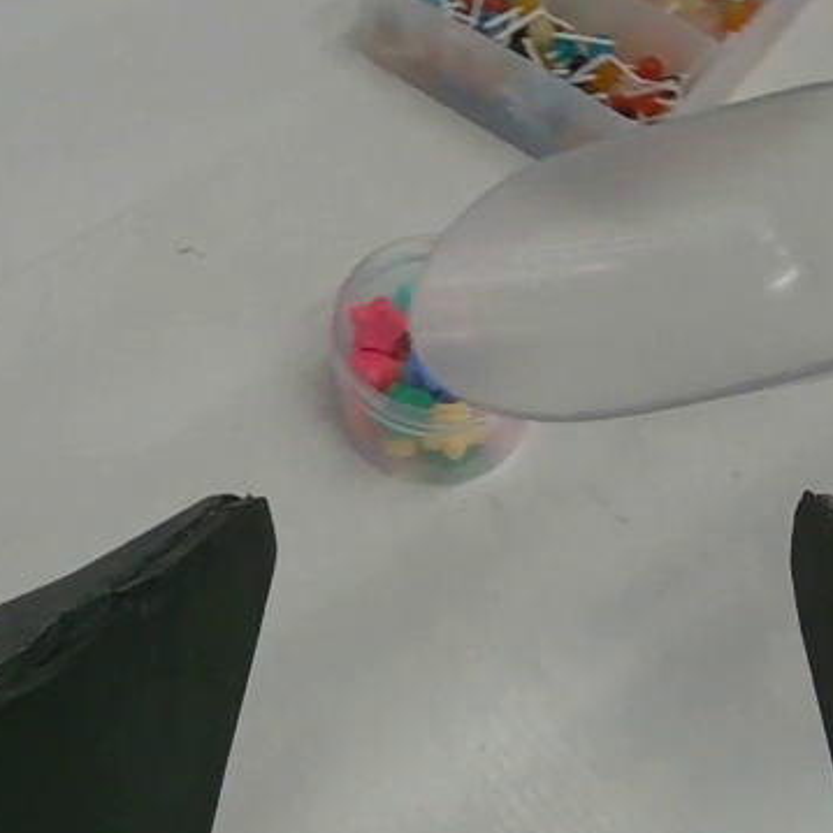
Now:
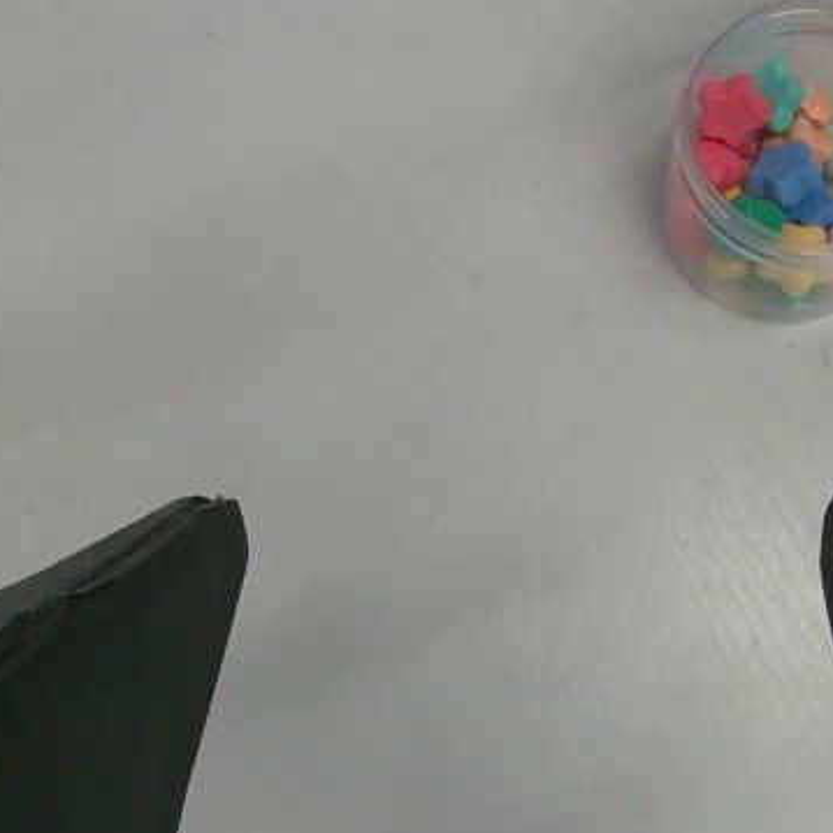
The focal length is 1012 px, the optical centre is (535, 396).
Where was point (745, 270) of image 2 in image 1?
[414, 446]
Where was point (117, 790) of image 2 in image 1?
on the gripper
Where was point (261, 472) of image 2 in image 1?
hidden
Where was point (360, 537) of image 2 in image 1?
hidden
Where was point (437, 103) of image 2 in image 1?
[136, 359]
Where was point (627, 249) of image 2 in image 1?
[319, 449]
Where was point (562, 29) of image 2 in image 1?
[236, 285]
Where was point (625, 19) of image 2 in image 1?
[287, 271]
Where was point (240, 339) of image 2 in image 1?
out of view
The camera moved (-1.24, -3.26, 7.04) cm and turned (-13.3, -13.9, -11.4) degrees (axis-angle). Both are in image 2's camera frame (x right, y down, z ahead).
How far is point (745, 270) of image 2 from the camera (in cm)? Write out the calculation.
Match in image 1: (414, 446)
Lens distortion: small
With the camera's turn undone = (414, 446) rotated by (13.3, 13.9, 11.4) degrees = (676, 209)
Shift in x = 676 − 745 = -69 px
Pixels from centre = 676 − 535 = 141 px
Depth = (focal length × move right − pixels from centre × move ahead) ÷ shift = (1012 × (-1.24) − 141 × 7.04) ÷ (-69) = (-1254.88 − 992.64) ÷ (-69) = -2247.52 ÷ (-69) = 32.6 cm
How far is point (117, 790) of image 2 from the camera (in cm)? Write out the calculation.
Match in image 1: it moves with the camera, so can't triangulate
Depth ≈ 10.6 cm
